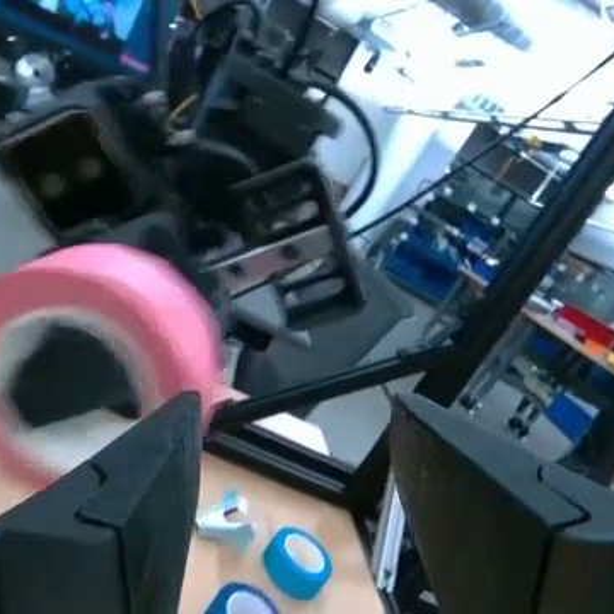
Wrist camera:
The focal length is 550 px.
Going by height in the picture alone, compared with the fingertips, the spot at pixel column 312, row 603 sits lower.
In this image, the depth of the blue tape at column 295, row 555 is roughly 499 millimetres.
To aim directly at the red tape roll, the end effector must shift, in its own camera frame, up.
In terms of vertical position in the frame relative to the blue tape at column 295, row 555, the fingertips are further up.
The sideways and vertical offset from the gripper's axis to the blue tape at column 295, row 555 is 38 millimetres to the right and 321 millimetres down.
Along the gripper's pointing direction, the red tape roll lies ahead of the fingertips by 16 millimetres.
